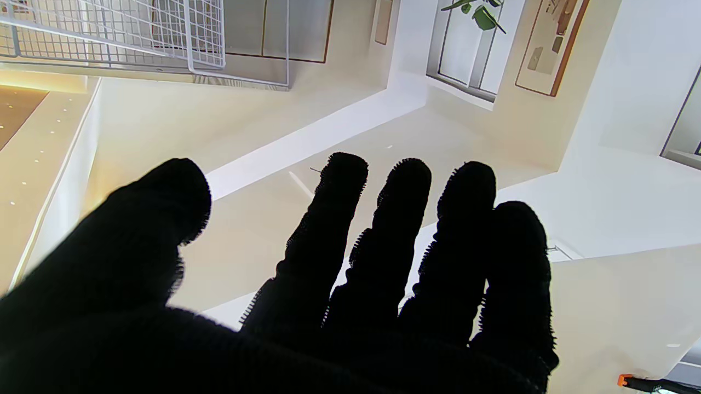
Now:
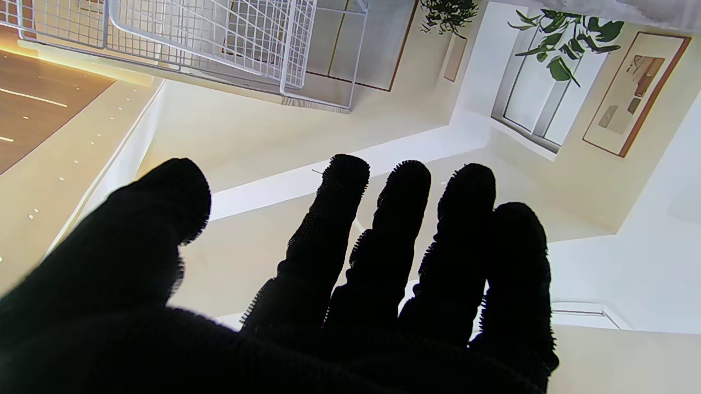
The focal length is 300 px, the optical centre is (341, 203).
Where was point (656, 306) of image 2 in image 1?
[601, 233]
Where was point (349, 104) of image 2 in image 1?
[287, 81]
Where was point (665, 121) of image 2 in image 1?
[587, 55]
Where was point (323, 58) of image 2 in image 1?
[254, 38]
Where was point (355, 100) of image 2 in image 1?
[293, 77]
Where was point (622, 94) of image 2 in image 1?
[545, 35]
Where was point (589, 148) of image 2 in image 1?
[522, 92]
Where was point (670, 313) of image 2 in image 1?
[614, 238]
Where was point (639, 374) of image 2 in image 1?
[594, 298]
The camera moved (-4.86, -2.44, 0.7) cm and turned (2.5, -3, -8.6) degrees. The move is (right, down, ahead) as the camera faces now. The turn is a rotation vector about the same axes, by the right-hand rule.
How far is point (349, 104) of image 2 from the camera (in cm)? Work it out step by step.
In image 1: (287, 81)
Lens distortion: small
Corrected for the turn = (287, 81) rotated by (-2.5, 3, 8.6) degrees = (321, 91)
Parallax in x = 321 - 349 = -28 px
Pixels from centre = 321 - 341 = -20 px
Depth = (focal length × move right - pixels from centre × move ahead) / parallax = (300 × (-4.86) - (-20) × 0.7) / (-28) = (-1458 - (-14)) / (-28) = -1444 / (-28) = 51.6 cm
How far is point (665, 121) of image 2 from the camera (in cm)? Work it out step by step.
In image 1: (587, 55)
Lens distortion: too large to triangulate
Estimated depth ≈ 41.7 cm
